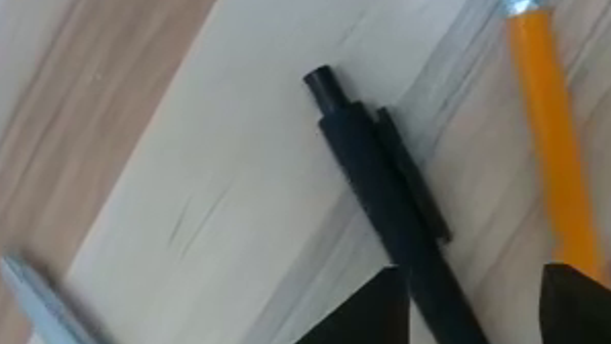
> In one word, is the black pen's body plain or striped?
Plain
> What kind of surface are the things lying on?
They are lying on a light surface that looks like wood.
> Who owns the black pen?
I can't tell from the photo who owns the pen.
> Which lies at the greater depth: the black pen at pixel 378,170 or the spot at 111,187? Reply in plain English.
Of the black pen at pixel 378,170 and the spot at 111,187, the more distant from the viewpoint is the spot at 111,187.
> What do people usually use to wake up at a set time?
An alarm clock
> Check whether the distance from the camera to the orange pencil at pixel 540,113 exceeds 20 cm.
No
